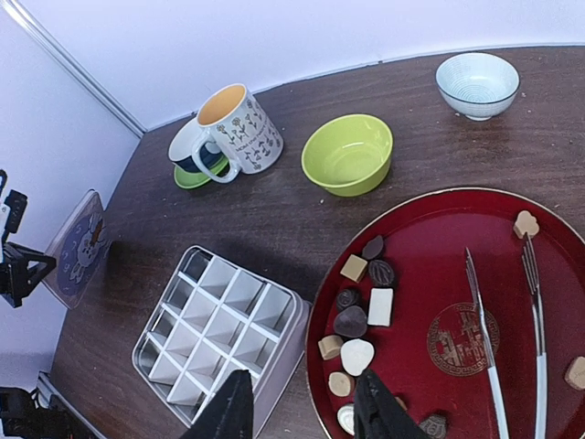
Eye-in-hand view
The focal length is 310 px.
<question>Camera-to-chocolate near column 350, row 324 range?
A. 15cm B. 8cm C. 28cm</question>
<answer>C</answer>
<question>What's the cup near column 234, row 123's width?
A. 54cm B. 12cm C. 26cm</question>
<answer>B</answer>
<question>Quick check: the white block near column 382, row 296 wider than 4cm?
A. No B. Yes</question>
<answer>A</answer>
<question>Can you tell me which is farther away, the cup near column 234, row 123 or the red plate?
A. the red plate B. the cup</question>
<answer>B</answer>
